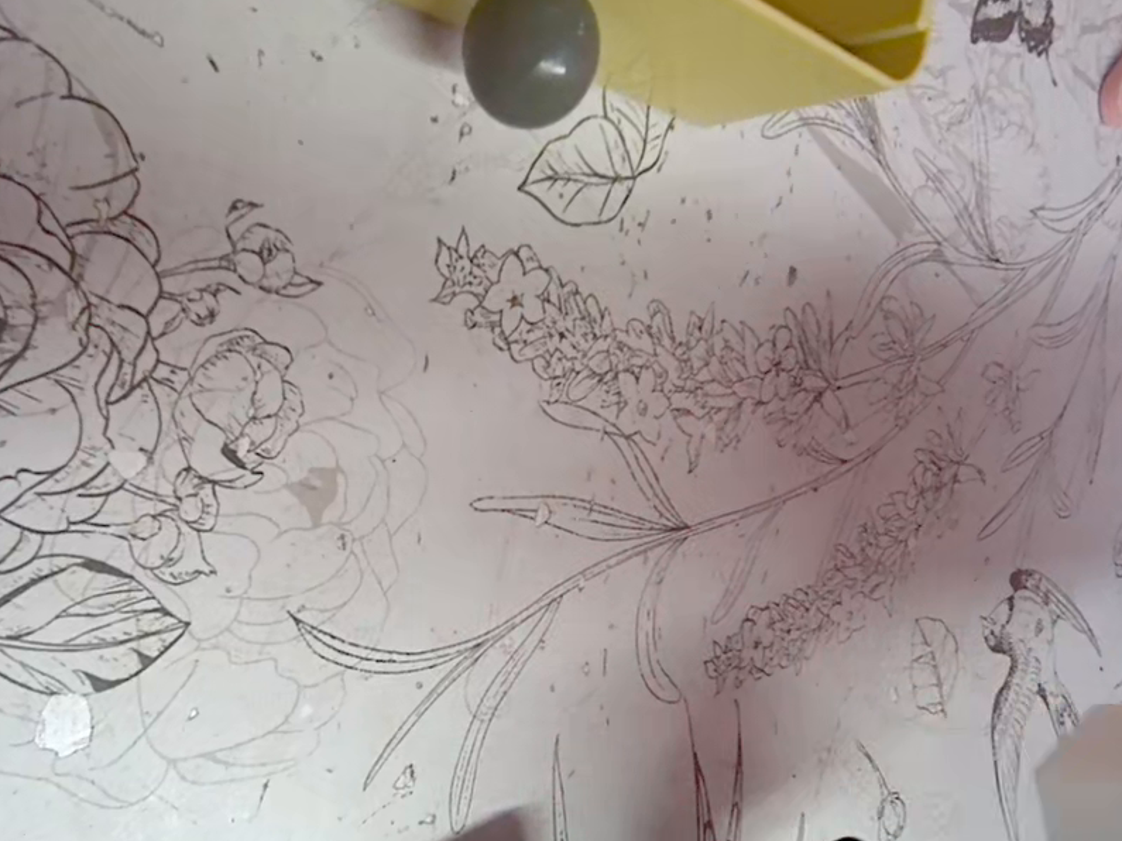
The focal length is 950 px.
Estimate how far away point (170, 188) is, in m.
0.194
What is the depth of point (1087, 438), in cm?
42.8
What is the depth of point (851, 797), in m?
0.359
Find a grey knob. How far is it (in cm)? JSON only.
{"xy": [534, 43], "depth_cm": 18.6}
